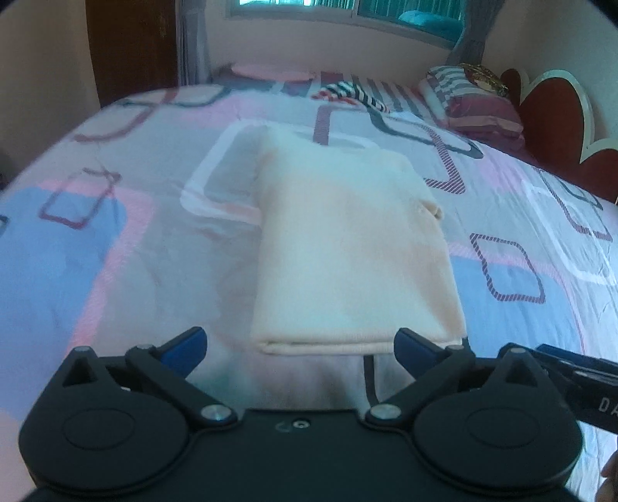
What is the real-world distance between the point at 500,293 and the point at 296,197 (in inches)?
9.73

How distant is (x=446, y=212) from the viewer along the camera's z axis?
0.34 metres

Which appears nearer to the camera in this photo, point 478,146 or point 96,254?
point 96,254

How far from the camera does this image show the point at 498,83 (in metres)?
1.12

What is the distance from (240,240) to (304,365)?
0.13 m

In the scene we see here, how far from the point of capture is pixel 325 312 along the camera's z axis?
20.1 cm

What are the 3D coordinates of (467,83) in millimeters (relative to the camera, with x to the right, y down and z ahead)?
(911, -987, 1163)

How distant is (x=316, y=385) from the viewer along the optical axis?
0.19 m

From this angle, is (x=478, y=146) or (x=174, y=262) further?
(x=478, y=146)

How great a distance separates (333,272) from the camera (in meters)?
0.22

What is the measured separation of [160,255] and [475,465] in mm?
264

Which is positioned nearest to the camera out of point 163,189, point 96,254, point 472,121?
point 96,254

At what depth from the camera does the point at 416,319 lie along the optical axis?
21.3 cm

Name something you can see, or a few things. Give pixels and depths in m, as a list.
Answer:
- patterned bed (116, 232): 0.248 m
- cream garment (355, 247): 0.232 m

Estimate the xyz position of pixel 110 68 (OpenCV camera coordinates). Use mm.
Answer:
(-1544, -1552, 1499)

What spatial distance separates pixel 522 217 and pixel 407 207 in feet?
0.92

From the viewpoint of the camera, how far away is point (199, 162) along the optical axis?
339 millimetres

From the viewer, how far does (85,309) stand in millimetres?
192
